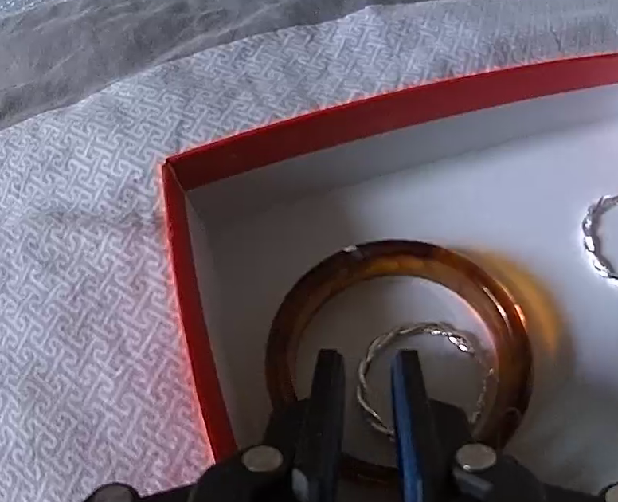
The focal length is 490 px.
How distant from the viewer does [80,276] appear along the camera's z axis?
0.160 meters

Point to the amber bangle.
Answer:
(501,306)

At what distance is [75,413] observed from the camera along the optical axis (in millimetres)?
135

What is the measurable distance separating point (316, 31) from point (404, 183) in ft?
0.325

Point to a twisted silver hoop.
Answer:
(407,331)

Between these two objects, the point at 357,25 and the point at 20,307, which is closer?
the point at 20,307

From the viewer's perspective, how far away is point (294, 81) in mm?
199

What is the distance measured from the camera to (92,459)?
0.127 metres

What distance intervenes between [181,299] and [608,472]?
13.0cm

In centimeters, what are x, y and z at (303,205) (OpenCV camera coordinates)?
(-0.2, -1.5, 16.5)

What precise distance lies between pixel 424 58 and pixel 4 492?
234 mm

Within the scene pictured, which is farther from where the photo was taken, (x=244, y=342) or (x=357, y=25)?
(x=357, y=25)

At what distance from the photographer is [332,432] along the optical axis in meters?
0.090

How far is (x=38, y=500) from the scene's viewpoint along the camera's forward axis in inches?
4.73

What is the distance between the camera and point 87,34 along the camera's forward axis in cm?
24.5

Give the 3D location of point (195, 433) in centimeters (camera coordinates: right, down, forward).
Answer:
(-3.4, 5.2, 13.2)

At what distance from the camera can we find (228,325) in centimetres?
14.7

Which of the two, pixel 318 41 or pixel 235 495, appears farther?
pixel 318 41

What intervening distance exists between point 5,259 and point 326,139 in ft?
0.434
